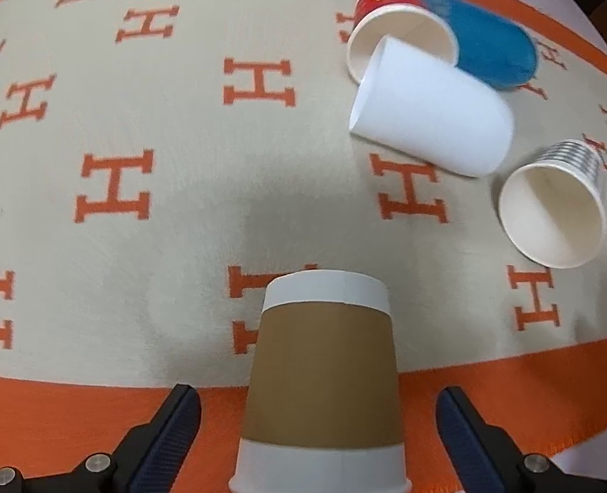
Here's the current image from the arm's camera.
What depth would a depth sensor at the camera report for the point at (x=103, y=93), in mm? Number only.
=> 211
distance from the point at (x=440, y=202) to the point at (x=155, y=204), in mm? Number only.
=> 176
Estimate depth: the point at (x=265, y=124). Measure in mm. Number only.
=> 221
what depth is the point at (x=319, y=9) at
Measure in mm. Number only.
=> 273
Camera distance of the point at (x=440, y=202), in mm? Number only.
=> 226
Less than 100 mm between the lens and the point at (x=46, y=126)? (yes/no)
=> No.
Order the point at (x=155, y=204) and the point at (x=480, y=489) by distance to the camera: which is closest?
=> point at (x=480, y=489)
